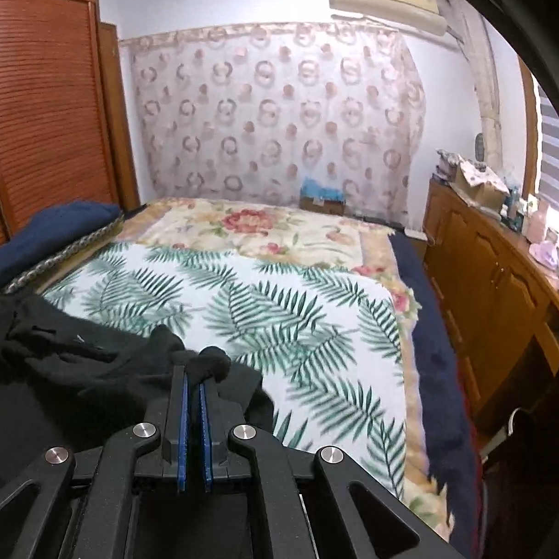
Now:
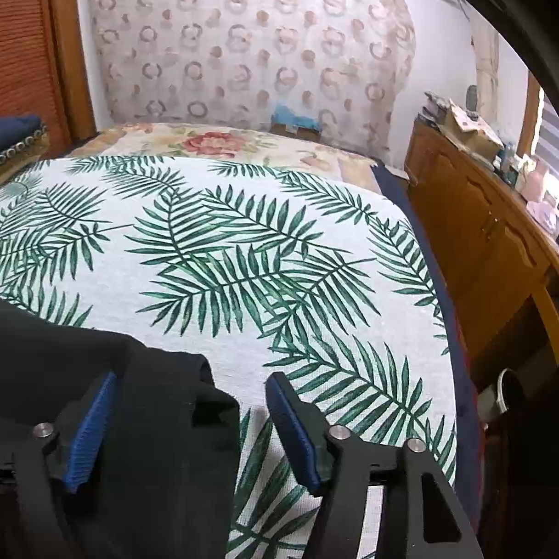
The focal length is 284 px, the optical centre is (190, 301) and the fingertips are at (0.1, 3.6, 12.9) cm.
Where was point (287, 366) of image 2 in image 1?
[298, 391]
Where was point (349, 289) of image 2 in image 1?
[338, 349]
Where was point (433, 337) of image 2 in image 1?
[392, 375]
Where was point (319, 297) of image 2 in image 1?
[319, 355]
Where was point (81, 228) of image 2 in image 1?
[170, 308]
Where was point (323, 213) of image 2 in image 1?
[328, 300]
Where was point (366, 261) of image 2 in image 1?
[352, 331]
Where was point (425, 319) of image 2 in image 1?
[387, 364]
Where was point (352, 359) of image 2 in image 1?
[335, 387]
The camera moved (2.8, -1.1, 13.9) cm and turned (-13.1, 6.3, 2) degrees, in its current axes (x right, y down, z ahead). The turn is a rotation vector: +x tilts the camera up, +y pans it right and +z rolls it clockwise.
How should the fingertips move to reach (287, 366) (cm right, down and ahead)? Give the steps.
Same point in image 1: (298, 391)
Lens distortion: too large to triangulate
Depth by eye ~ 14.2 cm
Right of the camera ~ 5.2 cm
Down from the camera ~ 3.5 cm
From the fingertips = (right, down, depth) - fingertips = (5.2, 3.5, 14.2) - (0.1, 3.6, 12.9) = (5.1, -0.1, 1.3) cm
If I closed now, would that point be between the fingertips? no
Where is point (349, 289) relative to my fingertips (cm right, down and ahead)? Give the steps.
Same point in image 1: (338, 349)
Lens distortion: too large to triangulate
Depth by eye ~ 17.1 cm
Right of the camera ~ 10.8 cm
Down from the camera ~ -0.8 cm
From the fingertips = (right, down, depth) - fingertips = (10.8, -0.8, 17.1) - (0.1, 3.6, 12.9) = (10.7, -4.4, 4.2) cm
If I closed now, would that point be between the fingertips? no
